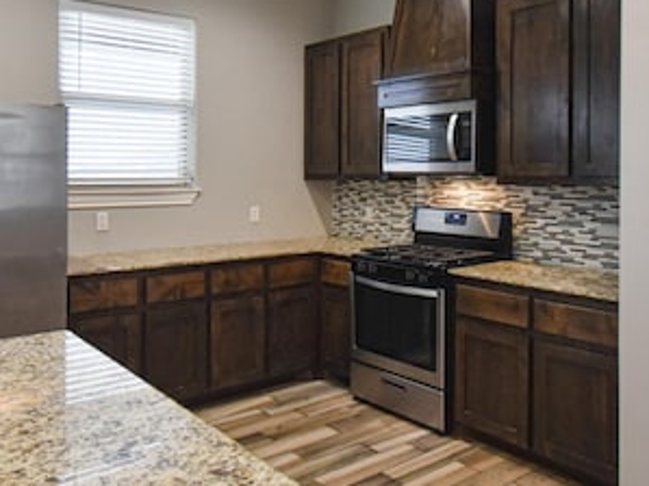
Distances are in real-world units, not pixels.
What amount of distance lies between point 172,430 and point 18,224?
2139mm

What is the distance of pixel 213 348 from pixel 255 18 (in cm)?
225

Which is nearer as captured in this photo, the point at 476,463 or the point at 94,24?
the point at 476,463

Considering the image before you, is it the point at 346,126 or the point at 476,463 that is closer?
the point at 476,463

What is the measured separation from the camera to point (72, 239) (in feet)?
12.4

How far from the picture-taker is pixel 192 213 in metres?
4.25

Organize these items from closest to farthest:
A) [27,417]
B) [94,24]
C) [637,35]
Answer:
[27,417], [637,35], [94,24]

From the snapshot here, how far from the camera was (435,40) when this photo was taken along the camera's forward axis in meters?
3.54

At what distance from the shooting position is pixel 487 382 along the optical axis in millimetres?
3188

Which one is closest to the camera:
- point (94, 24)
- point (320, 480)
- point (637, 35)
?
point (637, 35)

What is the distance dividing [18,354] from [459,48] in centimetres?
265

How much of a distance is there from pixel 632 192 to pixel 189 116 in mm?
2865

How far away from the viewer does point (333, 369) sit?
13.8 ft

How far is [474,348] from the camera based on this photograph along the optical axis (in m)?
3.24

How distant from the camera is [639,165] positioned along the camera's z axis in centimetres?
224

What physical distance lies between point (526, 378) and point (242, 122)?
8.25 feet

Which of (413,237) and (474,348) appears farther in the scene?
(413,237)

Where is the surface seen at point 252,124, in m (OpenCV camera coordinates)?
(-0.50, -0.84, 4.46)

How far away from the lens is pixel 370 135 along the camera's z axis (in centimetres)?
416

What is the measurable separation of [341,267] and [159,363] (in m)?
1.20

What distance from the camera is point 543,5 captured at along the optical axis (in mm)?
3001

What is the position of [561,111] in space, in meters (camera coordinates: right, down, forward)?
(1.13, -0.63, 2.99)

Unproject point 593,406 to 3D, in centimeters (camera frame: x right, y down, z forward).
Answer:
(113, 67, 274)
